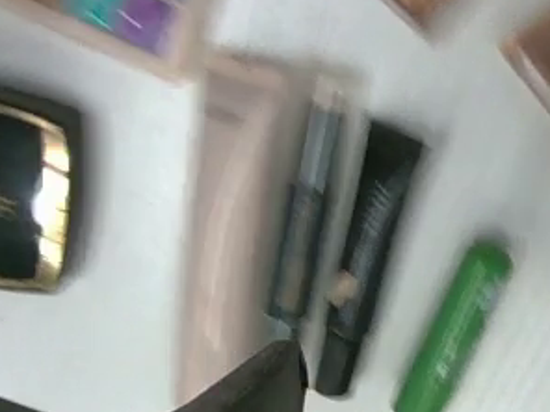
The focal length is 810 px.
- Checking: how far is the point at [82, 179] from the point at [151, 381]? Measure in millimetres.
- 80 mm
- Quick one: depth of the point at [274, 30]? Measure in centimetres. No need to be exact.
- 27 cm
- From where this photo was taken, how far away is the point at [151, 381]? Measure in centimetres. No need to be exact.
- 32 cm
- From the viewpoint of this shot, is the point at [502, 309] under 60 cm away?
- yes
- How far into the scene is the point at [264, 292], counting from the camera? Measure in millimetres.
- 281 mm
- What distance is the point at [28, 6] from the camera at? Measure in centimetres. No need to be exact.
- 28 cm
